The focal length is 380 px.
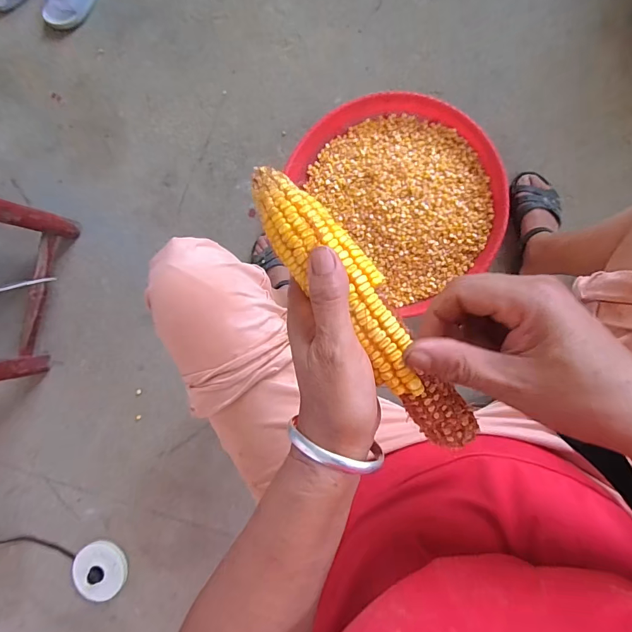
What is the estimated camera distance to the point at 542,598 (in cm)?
21.0

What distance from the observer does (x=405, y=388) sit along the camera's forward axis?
228 millimetres

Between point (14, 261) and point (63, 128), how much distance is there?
1.234ft

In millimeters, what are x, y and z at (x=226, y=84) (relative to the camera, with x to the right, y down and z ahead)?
(-211, -557, 870)

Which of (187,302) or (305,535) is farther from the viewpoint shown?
(187,302)

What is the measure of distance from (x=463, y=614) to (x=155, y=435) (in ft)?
2.747

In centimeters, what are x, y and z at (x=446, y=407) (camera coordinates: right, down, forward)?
(8.1, 5.5, 23.2)

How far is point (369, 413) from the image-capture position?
0.702ft

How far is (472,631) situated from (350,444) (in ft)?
0.362

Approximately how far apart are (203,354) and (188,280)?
75 mm

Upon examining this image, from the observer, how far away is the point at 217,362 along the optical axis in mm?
381

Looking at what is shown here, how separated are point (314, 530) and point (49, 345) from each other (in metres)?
0.959

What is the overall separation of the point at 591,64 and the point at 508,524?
0.923 meters

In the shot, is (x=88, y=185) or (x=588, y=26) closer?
(x=588, y=26)

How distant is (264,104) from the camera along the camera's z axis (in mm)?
862

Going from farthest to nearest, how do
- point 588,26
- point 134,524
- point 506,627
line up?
point 134,524 → point 588,26 → point 506,627

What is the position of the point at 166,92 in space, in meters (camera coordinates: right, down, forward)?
(-0.368, -0.556, 0.910)

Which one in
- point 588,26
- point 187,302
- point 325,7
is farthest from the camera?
point 325,7

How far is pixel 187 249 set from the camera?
1.324ft

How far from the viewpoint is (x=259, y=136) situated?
86.7cm

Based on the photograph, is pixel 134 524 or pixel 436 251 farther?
pixel 134 524

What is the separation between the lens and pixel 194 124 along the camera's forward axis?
889mm

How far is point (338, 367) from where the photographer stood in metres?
0.206
